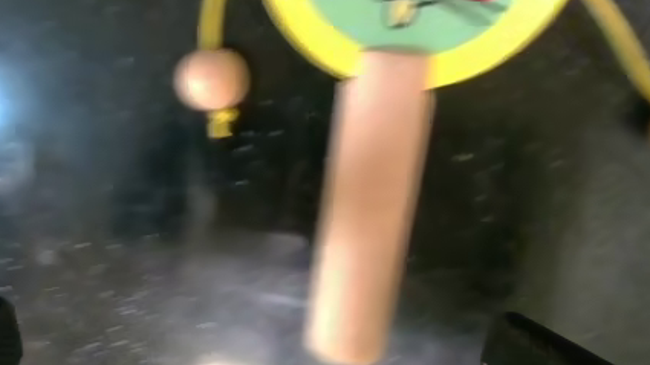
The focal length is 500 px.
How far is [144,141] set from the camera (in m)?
0.112

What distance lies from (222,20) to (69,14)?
0.113 ft

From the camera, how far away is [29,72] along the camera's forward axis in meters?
0.107

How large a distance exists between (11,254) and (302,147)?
8.6 centimetres

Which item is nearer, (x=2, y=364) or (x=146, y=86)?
(x=2, y=364)

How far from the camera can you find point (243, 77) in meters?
0.104

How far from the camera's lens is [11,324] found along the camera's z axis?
8.8 cm

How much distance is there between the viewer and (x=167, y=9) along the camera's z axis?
0.101 m

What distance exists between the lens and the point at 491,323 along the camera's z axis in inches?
4.83

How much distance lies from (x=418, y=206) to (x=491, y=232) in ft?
0.055

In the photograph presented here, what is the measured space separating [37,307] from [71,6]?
0.084 m

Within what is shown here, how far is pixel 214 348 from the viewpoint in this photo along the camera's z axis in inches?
5.18

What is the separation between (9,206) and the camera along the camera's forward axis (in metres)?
0.121

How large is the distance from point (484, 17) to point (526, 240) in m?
0.050

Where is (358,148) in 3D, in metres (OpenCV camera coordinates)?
(0.006, -0.007, 0.098)

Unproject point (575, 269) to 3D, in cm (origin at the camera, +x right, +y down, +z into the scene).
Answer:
(5.4, 1.9, 11.6)

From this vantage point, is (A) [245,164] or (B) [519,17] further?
(A) [245,164]

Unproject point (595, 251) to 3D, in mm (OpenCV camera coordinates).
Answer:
(57, 14, 115)

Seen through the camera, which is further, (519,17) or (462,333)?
(462,333)

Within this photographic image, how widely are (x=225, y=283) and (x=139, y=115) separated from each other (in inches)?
1.83

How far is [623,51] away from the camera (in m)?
0.099
